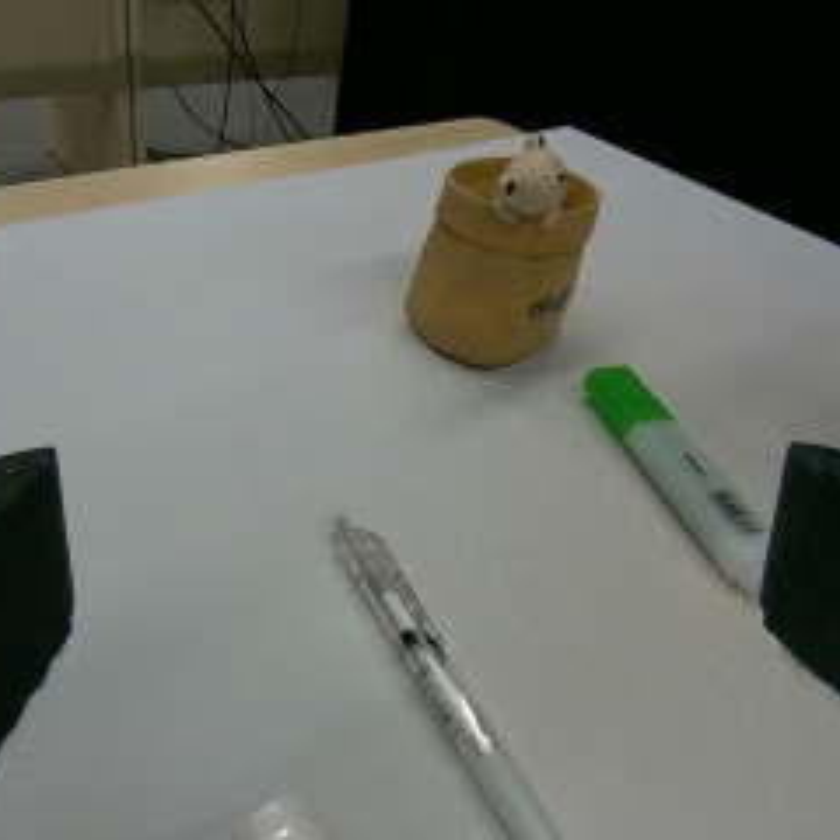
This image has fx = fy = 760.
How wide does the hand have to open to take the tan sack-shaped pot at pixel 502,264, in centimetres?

6.9

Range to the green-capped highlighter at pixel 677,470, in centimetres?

29.7

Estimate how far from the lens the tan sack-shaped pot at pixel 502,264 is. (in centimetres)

32.8

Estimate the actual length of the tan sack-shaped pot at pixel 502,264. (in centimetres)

10.3

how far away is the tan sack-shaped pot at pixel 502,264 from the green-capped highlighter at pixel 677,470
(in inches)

4.4

